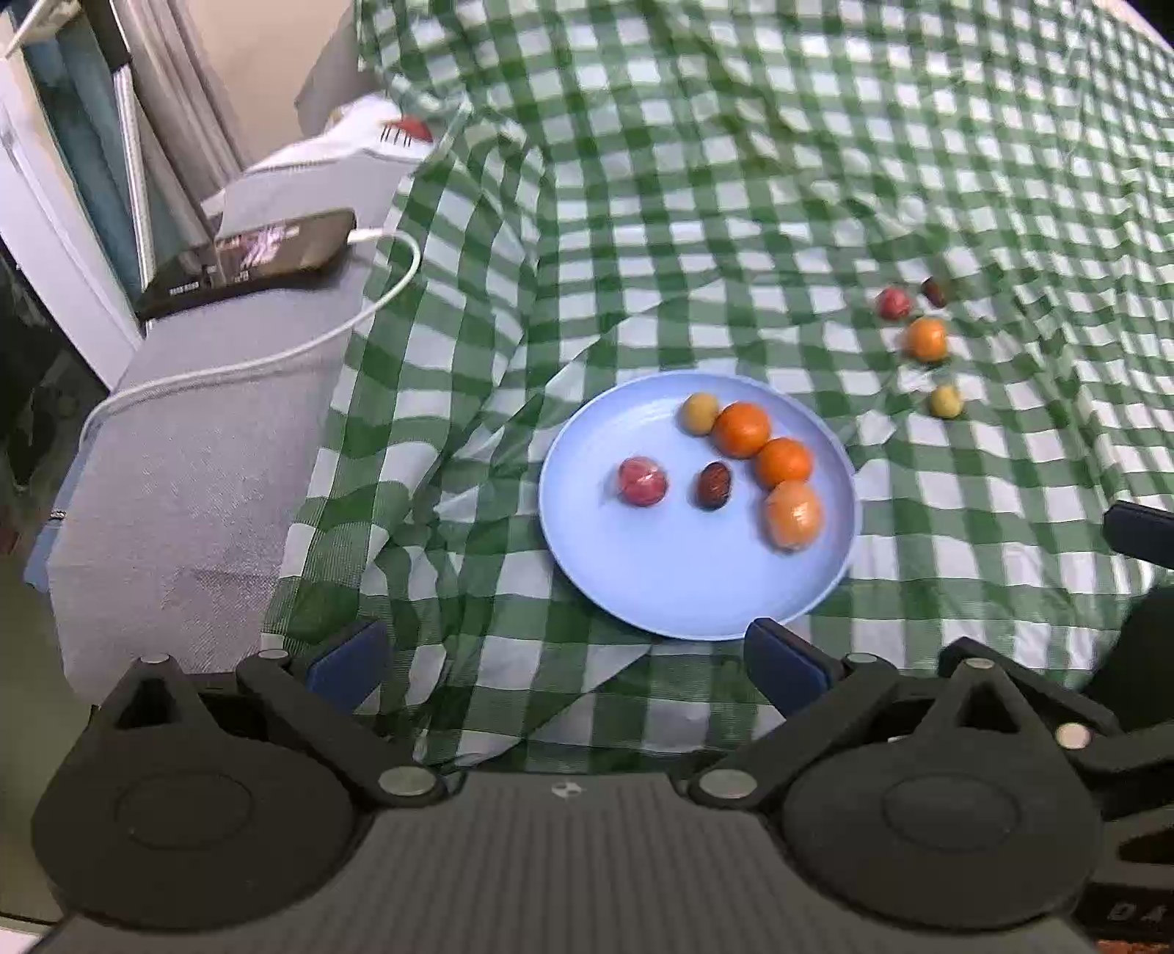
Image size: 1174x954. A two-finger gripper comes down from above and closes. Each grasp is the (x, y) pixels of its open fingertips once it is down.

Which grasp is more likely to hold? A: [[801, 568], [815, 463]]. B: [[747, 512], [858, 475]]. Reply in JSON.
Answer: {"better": "B", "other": "too_narrow"}

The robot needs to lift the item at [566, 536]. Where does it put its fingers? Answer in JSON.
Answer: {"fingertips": [[748, 503], [868, 522]]}

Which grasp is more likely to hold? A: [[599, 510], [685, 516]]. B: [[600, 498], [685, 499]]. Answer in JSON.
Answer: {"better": "B", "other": "slips"}

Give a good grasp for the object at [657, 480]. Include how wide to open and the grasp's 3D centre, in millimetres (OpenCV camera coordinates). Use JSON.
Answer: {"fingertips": [[602, 490], [685, 489]], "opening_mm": 52, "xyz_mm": [44, 0, 342]}

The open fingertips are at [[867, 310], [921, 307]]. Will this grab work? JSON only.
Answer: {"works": true}

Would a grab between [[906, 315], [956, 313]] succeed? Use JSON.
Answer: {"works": false, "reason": "finger_hits_object"}

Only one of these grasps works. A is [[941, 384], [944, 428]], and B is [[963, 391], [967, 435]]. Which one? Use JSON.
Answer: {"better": "A", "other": "slips"}

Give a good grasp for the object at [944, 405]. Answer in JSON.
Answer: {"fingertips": [[908, 391], [978, 411]]}

